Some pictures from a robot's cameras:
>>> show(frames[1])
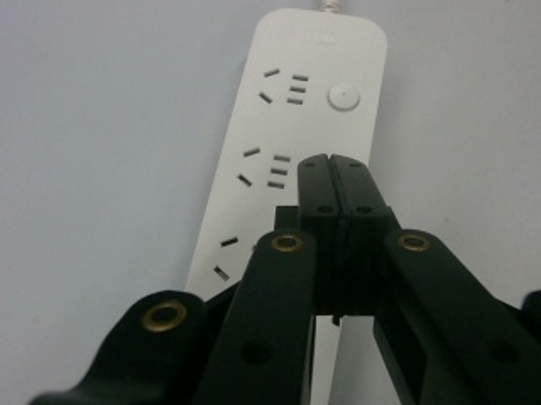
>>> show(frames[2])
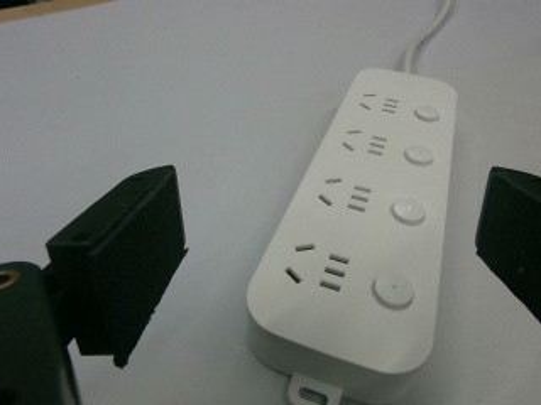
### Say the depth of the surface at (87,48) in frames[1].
approximately 24.1 cm

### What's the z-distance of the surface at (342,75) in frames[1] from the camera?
approximately 17.8 cm

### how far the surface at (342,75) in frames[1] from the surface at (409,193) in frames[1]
approximately 7.0 cm

